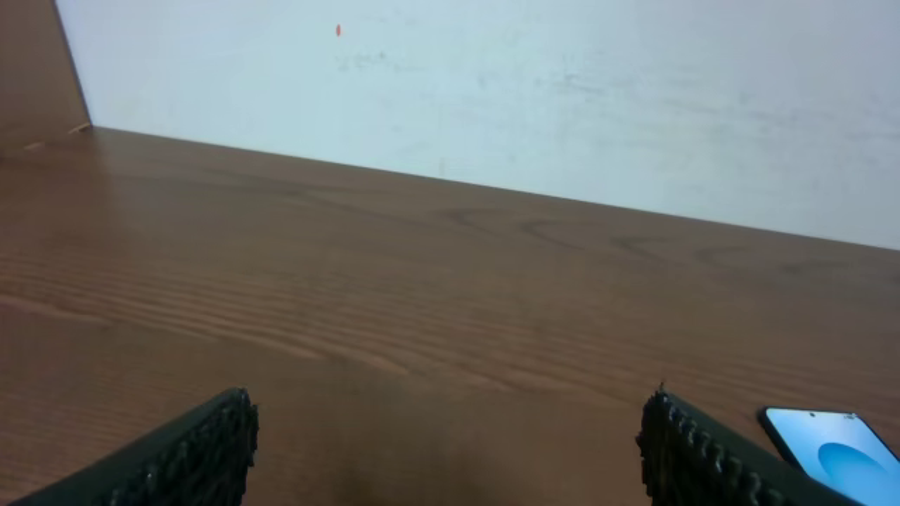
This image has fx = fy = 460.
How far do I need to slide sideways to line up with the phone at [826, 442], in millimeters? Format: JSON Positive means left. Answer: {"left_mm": -251}
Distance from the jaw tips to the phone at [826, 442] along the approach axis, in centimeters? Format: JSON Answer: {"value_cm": 14.7}
